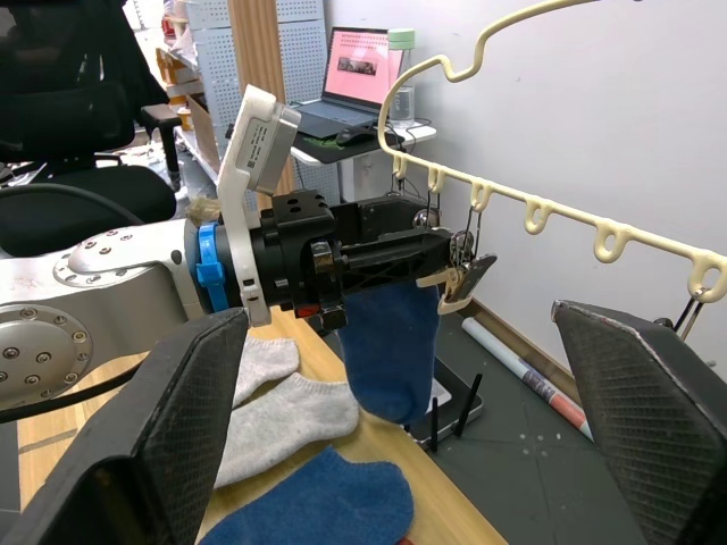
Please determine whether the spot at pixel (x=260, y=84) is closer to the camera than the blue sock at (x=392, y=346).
No.
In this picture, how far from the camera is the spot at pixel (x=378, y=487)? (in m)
0.356
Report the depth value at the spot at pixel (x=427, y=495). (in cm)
35.4
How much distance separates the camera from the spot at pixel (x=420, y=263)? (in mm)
236
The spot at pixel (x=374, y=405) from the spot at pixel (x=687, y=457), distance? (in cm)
33.1
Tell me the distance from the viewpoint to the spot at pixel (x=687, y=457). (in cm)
6.4
